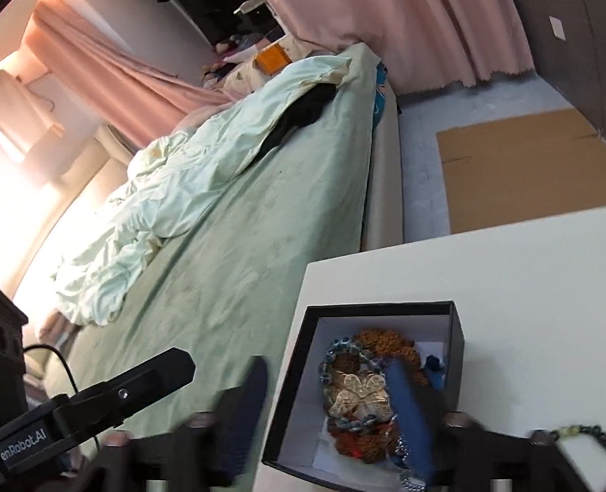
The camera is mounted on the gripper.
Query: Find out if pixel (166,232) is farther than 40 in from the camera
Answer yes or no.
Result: No
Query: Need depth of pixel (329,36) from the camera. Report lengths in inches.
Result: 45.2 in
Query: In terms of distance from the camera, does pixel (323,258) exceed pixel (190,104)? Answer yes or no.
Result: No
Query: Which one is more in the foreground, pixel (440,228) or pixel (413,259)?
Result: Pixel (413,259)
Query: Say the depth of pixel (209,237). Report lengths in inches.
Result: 22.2 in
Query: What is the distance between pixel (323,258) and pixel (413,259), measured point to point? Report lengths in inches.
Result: 5.9 in
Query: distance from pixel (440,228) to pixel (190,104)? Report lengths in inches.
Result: 65.3 in
